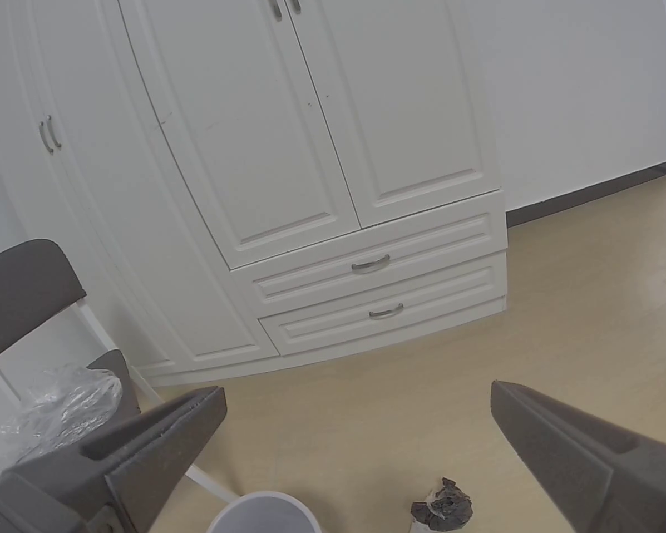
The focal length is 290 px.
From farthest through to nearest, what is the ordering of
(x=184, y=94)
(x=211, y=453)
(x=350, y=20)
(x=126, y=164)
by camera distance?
(x=211, y=453), (x=126, y=164), (x=184, y=94), (x=350, y=20)

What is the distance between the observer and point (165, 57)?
539 mm

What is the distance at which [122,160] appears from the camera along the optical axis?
2.186 ft

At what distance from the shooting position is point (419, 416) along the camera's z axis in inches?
27.91

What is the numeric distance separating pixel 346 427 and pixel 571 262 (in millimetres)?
1028

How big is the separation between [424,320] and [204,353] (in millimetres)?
792

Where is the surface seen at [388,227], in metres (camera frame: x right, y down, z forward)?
(0.145, -0.100, 0.737)

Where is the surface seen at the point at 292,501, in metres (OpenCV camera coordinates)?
(-0.074, 0.400, 0.418)

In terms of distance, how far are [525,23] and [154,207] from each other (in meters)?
1.577

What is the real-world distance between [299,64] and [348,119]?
0.169 metres

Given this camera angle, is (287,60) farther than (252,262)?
No

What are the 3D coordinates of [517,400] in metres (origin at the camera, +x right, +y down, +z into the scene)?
(0.056, 0.042, 0.075)

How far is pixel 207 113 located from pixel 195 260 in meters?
0.412

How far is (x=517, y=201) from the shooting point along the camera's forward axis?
4.040 ft

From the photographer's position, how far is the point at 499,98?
999 mm

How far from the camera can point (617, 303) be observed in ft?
2.248

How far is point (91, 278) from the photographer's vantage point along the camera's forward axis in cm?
87.0

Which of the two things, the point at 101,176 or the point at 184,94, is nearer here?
the point at 184,94

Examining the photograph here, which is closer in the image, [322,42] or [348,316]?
[322,42]

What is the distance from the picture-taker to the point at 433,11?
47.5 cm

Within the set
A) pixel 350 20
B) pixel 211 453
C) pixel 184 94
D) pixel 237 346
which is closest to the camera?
pixel 350 20

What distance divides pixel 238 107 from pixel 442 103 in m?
0.481

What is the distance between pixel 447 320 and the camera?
90.1cm
